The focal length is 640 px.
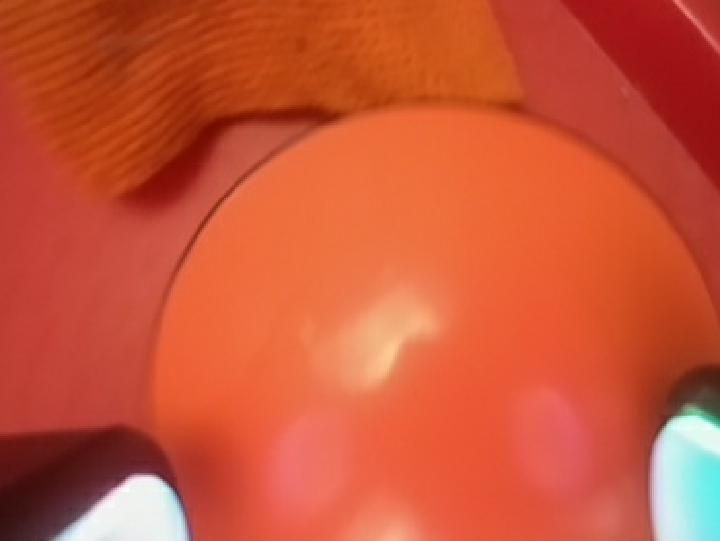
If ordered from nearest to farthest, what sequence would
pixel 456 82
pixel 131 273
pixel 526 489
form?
pixel 526 489 < pixel 456 82 < pixel 131 273

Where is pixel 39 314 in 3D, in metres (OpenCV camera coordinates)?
(-0.057, 0.008, 0.118)

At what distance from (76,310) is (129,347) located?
12mm

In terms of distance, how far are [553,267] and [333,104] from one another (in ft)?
0.165

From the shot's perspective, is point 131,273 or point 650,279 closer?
point 650,279

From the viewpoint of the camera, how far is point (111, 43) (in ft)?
0.312

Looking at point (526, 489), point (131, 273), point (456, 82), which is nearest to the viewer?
point (526, 489)

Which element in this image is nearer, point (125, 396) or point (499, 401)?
point (499, 401)

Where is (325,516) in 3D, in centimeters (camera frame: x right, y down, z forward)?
(-0.4, 2.7, 7.1)

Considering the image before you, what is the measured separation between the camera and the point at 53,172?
121 mm

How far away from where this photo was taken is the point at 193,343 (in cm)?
7.7

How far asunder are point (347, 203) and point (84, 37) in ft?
0.161

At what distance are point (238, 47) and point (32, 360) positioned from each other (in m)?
0.066

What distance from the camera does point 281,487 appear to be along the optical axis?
2.85 inches

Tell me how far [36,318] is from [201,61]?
55 millimetres

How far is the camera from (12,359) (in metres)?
0.117

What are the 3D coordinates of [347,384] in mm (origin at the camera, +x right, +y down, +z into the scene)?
(-1, 12, 72)

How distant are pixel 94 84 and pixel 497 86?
6.2cm

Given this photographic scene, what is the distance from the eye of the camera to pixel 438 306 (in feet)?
0.234

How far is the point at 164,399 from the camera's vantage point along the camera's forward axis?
0.078m

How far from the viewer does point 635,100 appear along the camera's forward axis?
109 millimetres

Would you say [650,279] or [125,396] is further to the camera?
[125,396]

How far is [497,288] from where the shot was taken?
7.1 cm
